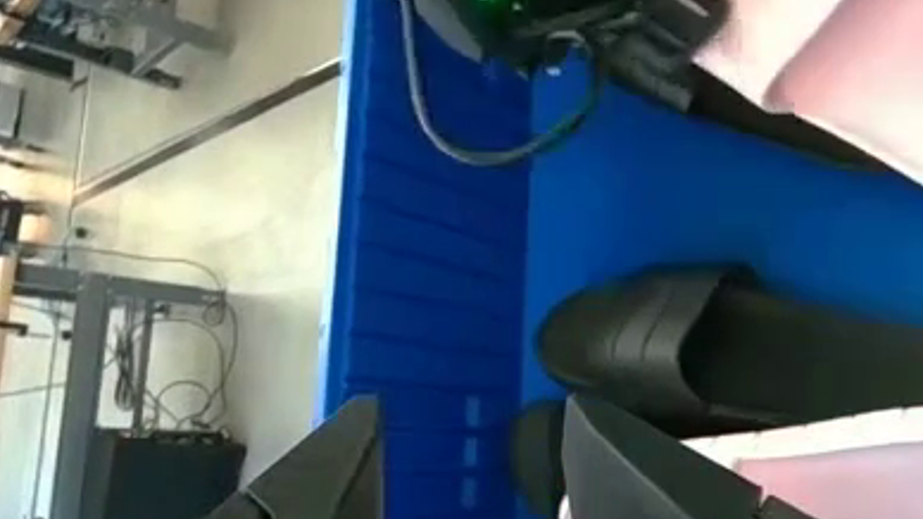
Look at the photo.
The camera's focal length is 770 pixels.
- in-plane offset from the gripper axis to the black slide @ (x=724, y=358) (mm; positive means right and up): 170, -132
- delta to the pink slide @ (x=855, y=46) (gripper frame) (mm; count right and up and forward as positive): 207, 45, 308
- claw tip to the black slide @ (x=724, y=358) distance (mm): 388
